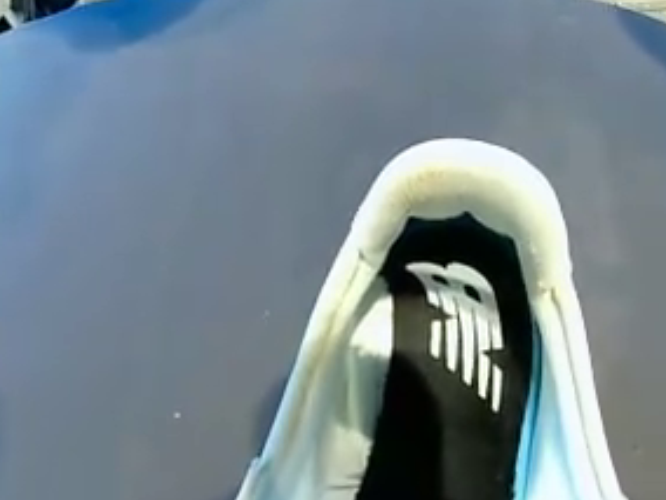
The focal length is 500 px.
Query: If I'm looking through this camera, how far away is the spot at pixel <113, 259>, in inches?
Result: Approximately 9.7 in.
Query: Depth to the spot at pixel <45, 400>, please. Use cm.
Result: Estimated at 22.4 cm.
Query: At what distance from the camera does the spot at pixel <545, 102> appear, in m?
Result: 0.252 m, roughly.
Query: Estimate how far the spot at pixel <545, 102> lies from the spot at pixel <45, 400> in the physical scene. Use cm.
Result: I'd say 31.0 cm.
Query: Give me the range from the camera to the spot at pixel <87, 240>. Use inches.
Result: I'd say 10.0 in.
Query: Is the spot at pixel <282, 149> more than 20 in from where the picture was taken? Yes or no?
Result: no
